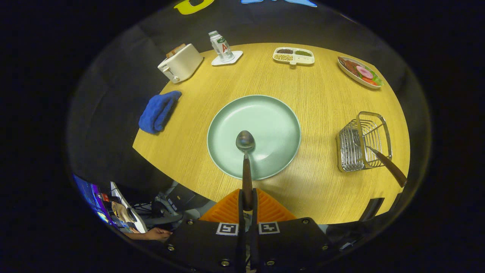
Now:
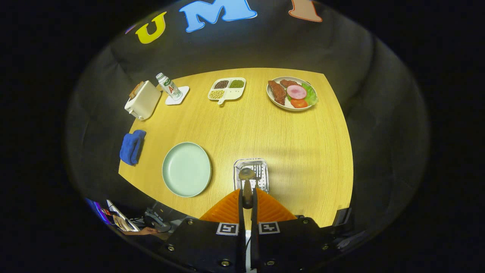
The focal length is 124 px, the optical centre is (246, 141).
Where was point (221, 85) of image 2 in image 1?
[284, 51]
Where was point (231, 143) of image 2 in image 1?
[318, 105]
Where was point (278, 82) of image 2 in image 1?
[345, 60]
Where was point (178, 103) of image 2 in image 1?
[231, 63]
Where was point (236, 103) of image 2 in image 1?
[308, 68]
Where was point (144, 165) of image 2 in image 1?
[172, 133]
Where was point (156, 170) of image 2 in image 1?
[192, 137]
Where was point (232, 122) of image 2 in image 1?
[312, 84]
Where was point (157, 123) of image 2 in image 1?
[198, 84]
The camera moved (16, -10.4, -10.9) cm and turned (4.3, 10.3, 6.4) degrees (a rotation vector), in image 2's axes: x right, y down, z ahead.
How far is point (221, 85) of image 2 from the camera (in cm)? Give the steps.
Same point in image 1: (284, 51)
Lens distortion: too large to triangulate
Depth by eye: about 51.5 cm
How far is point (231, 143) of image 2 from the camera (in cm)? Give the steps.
Same point in image 1: (318, 105)
Lens distortion: too large to triangulate
Depth by eye: about 39.3 cm
